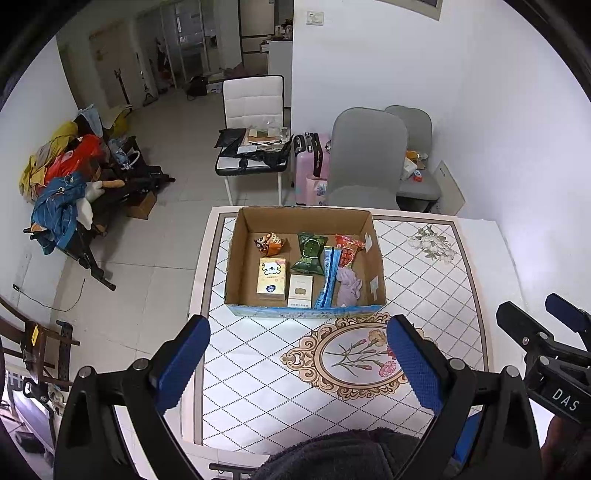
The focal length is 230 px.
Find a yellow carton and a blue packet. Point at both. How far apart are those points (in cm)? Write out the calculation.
Yellow carton: pixel (272, 279), depth: about 51.8 cm
Blue packet: pixel (328, 277), depth: about 53.2 cm
Gap across the image: about 12.9 cm
Depth gap = 53.2 - 51.8 = 1.4 cm
Distance = sqrt(gap across the image^2 + depth gap^2) = sqrt(12.9^2 + 1.4^2) = 13.0 cm
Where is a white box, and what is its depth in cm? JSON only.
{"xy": [300, 290], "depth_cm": 54.7}
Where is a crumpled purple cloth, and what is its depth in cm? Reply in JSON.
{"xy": [349, 286], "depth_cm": 50.4}
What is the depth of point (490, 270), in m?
0.60
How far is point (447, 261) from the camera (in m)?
0.62
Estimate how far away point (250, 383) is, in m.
0.45
